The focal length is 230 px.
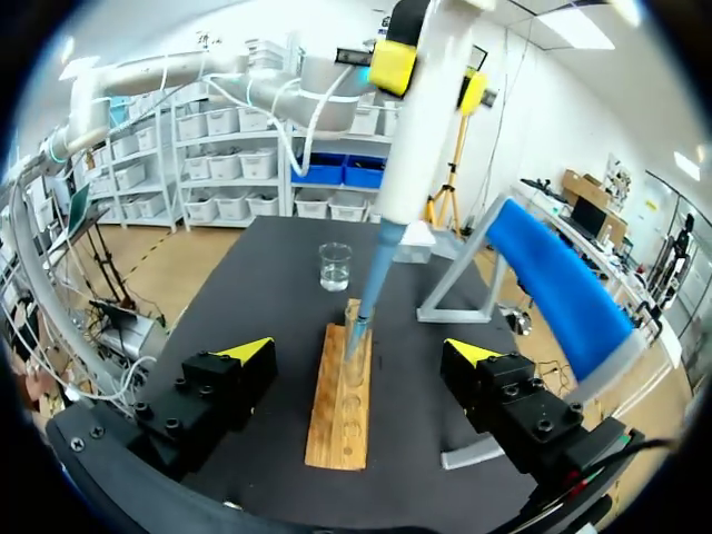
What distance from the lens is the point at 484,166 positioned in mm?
2170

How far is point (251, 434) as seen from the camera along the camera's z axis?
0.745 ft

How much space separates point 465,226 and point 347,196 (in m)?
1.445

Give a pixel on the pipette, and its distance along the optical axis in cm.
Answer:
[417,167], 10.5 cm

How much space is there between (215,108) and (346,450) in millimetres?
2796

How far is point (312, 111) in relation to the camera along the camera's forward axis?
0.300 meters

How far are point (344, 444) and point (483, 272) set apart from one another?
215.8 cm

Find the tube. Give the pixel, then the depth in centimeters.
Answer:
[353, 335], 18.6 centimeters

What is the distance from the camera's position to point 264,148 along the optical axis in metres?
1.845

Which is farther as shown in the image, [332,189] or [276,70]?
[332,189]

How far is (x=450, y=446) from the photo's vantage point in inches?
9.23

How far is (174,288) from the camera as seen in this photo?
1368 mm

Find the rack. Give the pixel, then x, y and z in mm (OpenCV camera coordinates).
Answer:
(339,412), at (-22, 161, 210)

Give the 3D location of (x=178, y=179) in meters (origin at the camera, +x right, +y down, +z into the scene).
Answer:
(-1.803, -0.793, 1.711)

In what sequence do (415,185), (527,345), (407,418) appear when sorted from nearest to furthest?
(415,185) → (407,418) → (527,345)

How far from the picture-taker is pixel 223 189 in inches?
78.70

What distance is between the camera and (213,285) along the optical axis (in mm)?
449

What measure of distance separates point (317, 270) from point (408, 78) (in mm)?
485

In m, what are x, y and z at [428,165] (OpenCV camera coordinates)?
(0.033, -0.046, 0.104)

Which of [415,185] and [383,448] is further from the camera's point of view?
[383,448]
